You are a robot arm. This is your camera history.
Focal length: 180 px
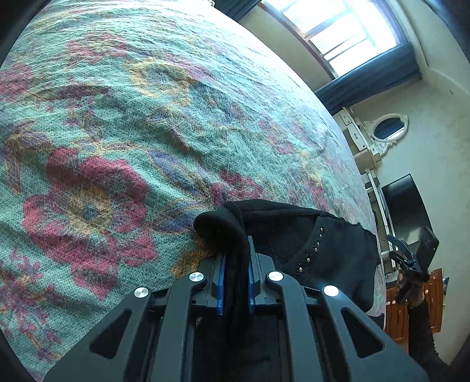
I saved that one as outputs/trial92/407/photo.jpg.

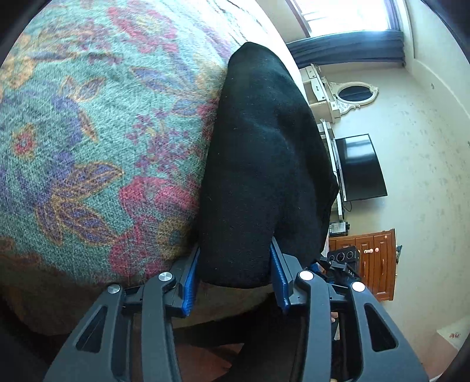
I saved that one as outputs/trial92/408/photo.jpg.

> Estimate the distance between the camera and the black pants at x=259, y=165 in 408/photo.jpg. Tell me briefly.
11.1 centimetres.
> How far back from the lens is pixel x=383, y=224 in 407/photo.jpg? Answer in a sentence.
The camera is 154.9 centimetres from pixel x=383, y=224 in 407/photo.jpg.
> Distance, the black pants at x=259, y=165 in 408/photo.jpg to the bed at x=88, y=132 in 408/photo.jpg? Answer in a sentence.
They're about 9.8 centimetres apart.
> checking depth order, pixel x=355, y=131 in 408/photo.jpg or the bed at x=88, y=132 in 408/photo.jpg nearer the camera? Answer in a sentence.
The bed at x=88, y=132 in 408/photo.jpg is closest.
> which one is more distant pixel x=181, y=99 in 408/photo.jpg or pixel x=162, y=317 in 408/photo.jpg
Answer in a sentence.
Pixel x=181, y=99 in 408/photo.jpg is deeper.
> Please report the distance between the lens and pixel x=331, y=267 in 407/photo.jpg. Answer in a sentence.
It's roughly 20.6 centimetres from the lens.
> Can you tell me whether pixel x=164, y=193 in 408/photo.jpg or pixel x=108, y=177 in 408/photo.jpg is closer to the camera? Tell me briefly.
Looks like pixel x=108, y=177 in 408/photo.jpg.
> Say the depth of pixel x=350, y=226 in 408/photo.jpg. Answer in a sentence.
Pixel x=350, y=226 in 408/photo.jpg sits about 168.9 centimetres away.
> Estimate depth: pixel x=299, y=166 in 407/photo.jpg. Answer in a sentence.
I'd say 28.0 centimetres.
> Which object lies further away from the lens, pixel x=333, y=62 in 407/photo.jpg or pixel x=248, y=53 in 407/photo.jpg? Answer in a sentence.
Pixel x=333, y=62 in 407/photo.jpg is deeper.
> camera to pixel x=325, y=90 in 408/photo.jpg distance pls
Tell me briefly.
Roughly 233.6 centimetres from the viewpoint.
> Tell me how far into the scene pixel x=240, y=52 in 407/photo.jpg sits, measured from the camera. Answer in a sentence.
It's 38.1 centimetres away.
